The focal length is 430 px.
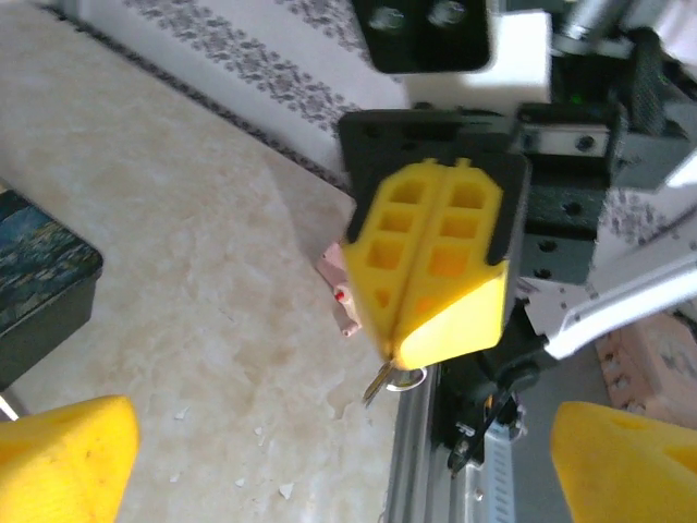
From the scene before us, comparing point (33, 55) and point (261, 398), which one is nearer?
point (261, 398)

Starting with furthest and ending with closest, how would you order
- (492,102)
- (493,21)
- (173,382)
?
(173,382)
(492,102)
(493,21)

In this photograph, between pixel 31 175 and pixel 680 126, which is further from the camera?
pixel 31 175

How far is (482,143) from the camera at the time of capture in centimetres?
14.0

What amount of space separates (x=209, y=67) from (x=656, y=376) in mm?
863

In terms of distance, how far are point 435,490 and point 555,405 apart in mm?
290

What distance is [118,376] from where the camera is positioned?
37.1 cm

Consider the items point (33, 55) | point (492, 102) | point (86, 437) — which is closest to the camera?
point (86, 437)

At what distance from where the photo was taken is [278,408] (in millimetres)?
424

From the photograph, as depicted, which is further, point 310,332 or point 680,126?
point 310,332

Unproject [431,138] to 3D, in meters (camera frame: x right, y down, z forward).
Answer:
(0.033, -0.047, 0.158)

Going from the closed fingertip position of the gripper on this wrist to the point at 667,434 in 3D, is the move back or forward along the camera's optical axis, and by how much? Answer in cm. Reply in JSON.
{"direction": "back", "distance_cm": 1.9}

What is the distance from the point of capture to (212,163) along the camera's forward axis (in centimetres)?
59.8

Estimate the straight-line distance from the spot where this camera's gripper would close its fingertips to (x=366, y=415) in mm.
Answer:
396

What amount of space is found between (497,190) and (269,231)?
46.6 centimetres

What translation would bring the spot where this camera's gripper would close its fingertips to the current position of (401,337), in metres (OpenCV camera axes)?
(0.015, -0.015, 0.023)

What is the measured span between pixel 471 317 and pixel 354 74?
617 mm

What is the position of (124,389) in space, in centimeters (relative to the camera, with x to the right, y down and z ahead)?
(-18.7, 10.7, 36.7)

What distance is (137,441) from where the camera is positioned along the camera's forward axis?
9.6 centimetres

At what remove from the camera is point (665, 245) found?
1.277 feet

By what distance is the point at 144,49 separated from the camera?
0.71 metres

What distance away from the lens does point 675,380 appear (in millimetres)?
669

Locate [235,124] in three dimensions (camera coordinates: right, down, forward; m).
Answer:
(-0.187, -0.248, 0.757)

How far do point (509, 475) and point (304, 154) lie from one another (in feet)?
1.90

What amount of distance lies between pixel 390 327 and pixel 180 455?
12.35 inches

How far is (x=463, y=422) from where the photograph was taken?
50.3 centimetres

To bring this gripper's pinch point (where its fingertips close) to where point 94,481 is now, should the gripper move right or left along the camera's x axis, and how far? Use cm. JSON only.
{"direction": "left", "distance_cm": 4.7}
